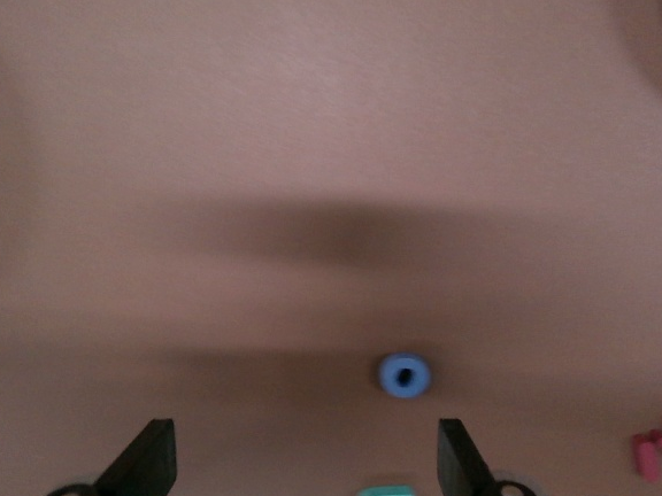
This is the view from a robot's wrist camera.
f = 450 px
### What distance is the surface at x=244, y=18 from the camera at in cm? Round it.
The depth is 21 cm.

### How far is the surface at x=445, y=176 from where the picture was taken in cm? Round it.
The surface at x=445, y=176 sits about 23 cm away.

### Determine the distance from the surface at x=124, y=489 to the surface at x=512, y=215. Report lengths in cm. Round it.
Around 20 cm, point to point.

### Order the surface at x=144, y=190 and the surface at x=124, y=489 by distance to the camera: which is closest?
The surface at x=124, y=489 is in front.

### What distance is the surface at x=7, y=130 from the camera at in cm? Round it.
The camera is 22 cm from the surface at x=7, y=130.

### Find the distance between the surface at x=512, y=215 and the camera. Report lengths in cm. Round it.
Maybe 23 cm.

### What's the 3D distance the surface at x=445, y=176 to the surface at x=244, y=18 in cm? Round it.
The distance is about 12 cm.

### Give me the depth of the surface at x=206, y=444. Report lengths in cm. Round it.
The surface at x=206, y=444 sits about 26 cm away.

